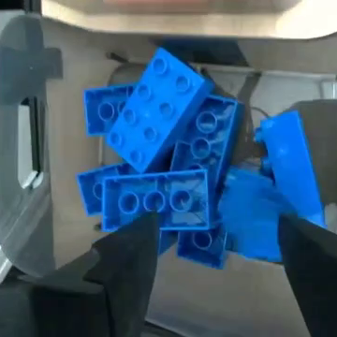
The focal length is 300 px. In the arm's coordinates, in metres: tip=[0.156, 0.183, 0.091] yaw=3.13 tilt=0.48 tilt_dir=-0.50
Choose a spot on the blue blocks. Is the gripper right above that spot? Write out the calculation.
Blue blocks: at (173, 164)
Going straight down, the gripper lands at: (262, 189)
Offset right in the picture ≈ -0.055 m
Offset up in the picture ≈ 0.010 m
Picture right, in the arm's axes = (cos(yaw), sin(yaw)) = (cos(3.13), sin(3.13)) = (-1.000, 0.012)
Picture up, in the arm's axes = (-sin(yaw), cos(yaw)) = (-0.012, -1.000)
Move = offset right * picture right + offset up * picture up = -0.055 * (-1.000, 0.012) + 0.010 * (-0.012, -1.000) = (0.055, -0.011) m
New position = tip + move = (0.156, 0.183) + (0.055, -0.011) = (0.211, 0.172) m
Length of the move = sqrt(0.055^2 + (-0.011)^2) = 0.056 m
Lined up (within 0.02 m)? 0.056 >= 0.02, so no
